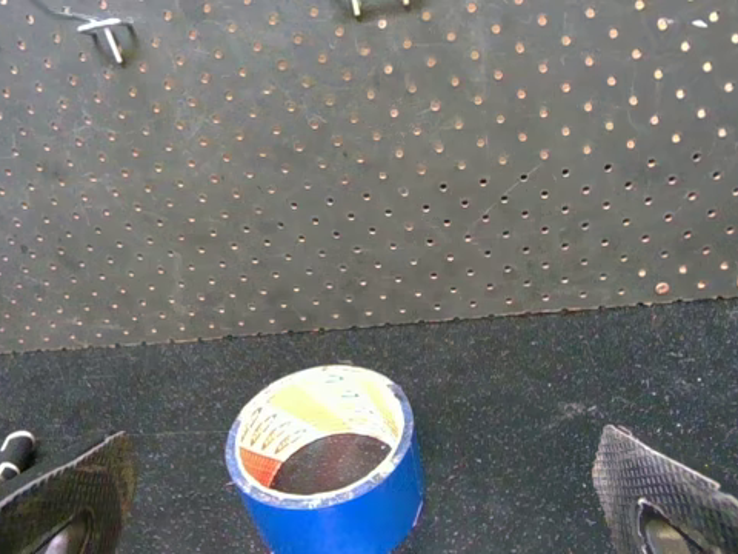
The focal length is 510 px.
If we want the gripper closer to the pegboard near (440, 160), do we nudge it right or left?
right

In comparison to the pegboard near (440, 160), how is the blue tape roll near (359, 517) placed relative to the camera: closer or farther?
closer

From the blue tape roll near (359, 517), is the pegboard near (440, 160) down or up in the frame?
up

